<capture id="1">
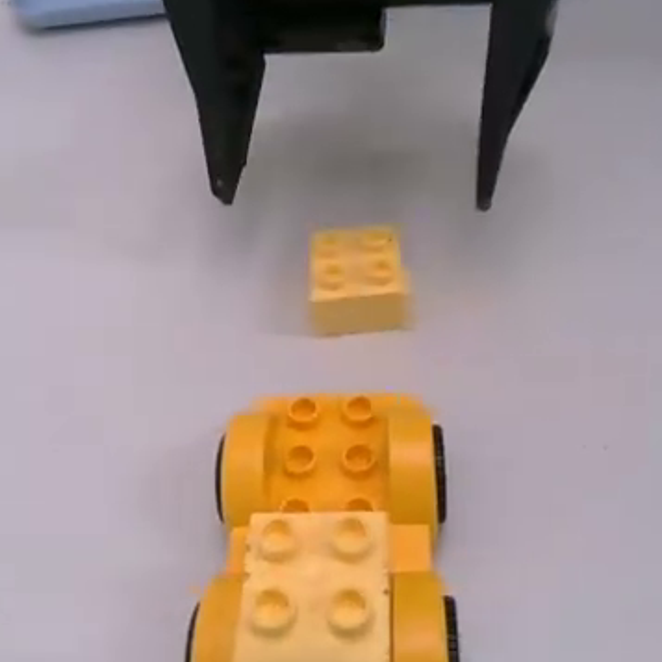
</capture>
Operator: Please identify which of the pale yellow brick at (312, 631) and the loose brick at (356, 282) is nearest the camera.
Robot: the pale yellow brick
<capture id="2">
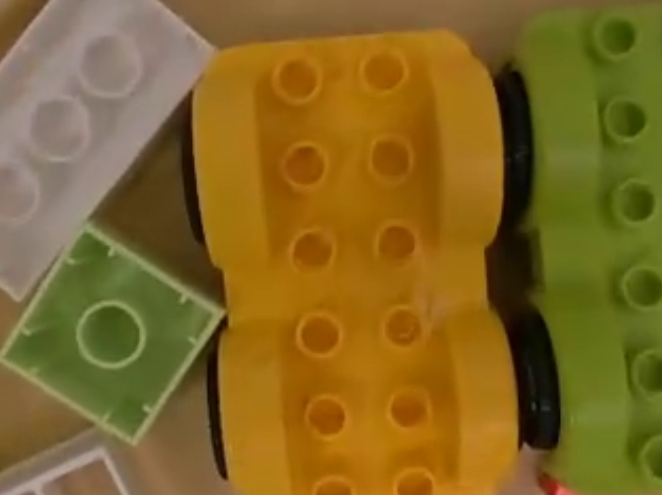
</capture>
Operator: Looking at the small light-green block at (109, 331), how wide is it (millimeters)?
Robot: about 33 mm
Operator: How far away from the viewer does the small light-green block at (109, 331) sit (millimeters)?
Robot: about 164 mm
